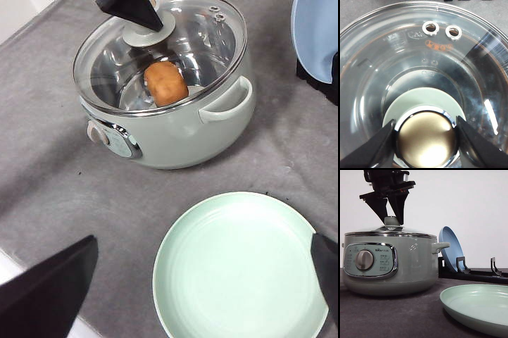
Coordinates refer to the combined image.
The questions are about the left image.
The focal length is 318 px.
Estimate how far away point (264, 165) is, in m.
0.454
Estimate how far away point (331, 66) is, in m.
0.471
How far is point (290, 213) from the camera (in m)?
0.384
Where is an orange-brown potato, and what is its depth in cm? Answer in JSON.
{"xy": [167, 82], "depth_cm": 44.5}
